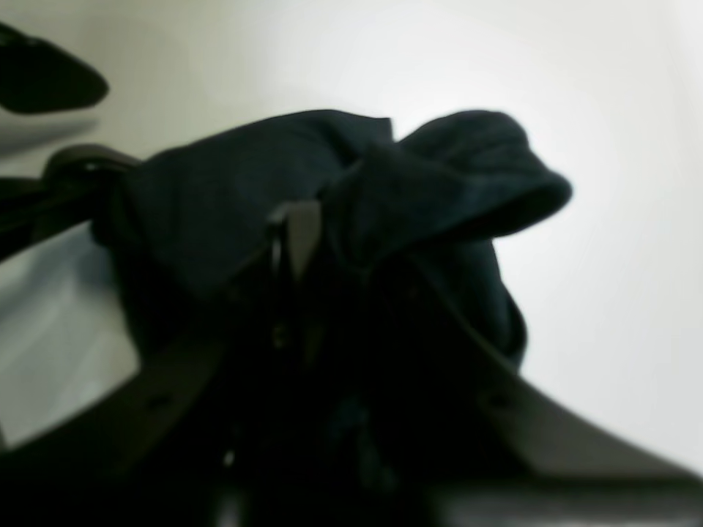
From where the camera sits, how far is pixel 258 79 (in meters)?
0.217

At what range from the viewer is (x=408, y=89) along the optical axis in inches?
8.95

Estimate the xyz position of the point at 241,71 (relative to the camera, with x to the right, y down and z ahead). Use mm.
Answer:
(-61, -105, 216)

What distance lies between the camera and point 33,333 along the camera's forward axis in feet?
0.609

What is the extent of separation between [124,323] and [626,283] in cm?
26.3

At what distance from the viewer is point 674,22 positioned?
25.7 cm

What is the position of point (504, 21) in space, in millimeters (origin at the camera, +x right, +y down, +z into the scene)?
(90, -143, 242)

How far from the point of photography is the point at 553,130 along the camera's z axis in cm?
23.5

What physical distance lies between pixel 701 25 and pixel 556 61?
0.340 feet

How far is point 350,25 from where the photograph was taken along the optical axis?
0.750 ft

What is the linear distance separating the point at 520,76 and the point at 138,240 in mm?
225

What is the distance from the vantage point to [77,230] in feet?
0.640

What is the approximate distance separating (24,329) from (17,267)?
31mm

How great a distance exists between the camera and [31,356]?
184 millimetres

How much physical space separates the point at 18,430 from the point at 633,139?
0.360 m

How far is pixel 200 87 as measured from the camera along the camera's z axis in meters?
0.212

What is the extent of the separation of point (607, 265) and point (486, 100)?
0.370 ft

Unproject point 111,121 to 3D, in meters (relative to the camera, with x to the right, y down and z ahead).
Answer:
(-0.126, -0.075, 0.204)
